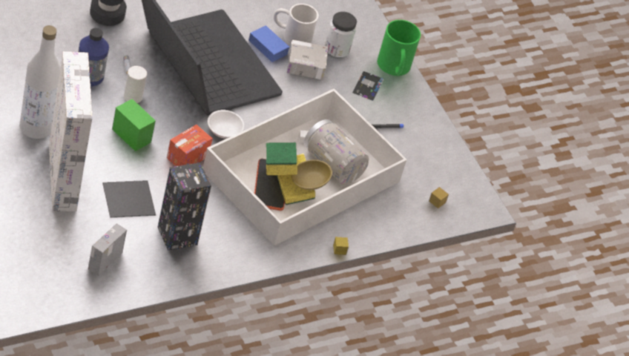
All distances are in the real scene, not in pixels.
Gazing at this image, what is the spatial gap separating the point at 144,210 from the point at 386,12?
2060 millimetres

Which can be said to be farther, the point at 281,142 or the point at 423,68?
the point at 423,68

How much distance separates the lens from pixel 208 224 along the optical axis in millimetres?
4838

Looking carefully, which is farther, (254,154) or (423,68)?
(423,68)

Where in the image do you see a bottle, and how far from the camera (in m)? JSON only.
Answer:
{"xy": [41, 88], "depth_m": 4.801}

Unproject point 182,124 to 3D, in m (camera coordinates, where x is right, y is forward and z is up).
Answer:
(-0.302, 5.031, 0.122)

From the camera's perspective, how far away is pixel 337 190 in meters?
4.978

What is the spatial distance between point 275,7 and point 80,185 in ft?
2.870

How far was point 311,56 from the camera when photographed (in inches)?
205.27

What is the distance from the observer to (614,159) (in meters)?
6.460

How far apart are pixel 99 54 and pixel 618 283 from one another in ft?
6.040

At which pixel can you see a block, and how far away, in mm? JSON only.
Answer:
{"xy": [133, 124], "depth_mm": 4904}

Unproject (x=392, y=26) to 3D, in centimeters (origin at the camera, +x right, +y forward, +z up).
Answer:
(18.6, 526.2, 36.4)

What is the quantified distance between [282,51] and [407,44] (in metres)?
0.300

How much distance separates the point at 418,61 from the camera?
6.589 meters

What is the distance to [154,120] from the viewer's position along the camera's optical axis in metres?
4.923

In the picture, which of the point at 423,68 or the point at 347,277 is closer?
the point at 347,277

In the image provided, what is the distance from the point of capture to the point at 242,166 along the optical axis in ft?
16.316

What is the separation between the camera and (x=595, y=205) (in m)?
6.314
